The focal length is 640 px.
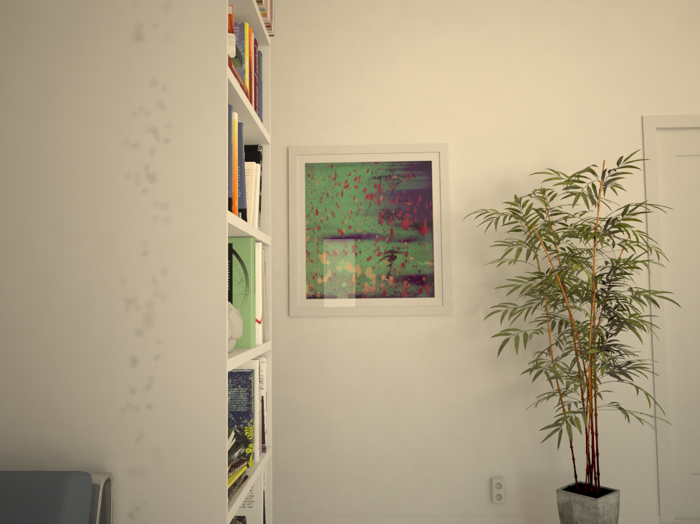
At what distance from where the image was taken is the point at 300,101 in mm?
3299

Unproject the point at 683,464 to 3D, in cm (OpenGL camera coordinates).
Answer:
(165, -101, -318)

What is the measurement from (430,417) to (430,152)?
134cm

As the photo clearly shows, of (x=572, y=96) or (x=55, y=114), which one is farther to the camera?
(x=572, y=96)

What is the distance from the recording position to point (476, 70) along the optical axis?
10.8ft

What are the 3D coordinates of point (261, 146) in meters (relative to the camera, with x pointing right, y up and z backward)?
(-0.31, 0.40, -2.19)

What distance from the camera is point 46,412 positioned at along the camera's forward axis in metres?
1.49

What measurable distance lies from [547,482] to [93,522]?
2.41m

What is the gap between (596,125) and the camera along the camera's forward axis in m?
3.25

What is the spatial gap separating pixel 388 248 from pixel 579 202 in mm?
995

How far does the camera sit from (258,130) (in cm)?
204

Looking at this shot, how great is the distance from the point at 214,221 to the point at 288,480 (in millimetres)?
2064

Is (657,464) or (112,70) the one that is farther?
(657,464)

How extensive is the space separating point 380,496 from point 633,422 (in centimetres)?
131

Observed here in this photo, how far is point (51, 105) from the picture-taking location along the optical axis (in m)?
1.53

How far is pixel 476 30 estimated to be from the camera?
330 centimetres

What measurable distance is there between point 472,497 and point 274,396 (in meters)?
1.10

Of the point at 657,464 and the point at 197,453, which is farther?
the point at 657,464

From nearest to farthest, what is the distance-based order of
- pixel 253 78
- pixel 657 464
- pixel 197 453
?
1. pixel 197 453
2. pixel 253 78
3. pixel 657 464

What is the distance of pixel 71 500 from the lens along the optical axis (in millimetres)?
1270

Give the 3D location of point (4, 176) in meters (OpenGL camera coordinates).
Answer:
(-0.84, 0.21, -1.53)

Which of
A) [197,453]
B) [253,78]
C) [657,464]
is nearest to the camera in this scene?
[197,453]

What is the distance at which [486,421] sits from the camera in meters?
3.18
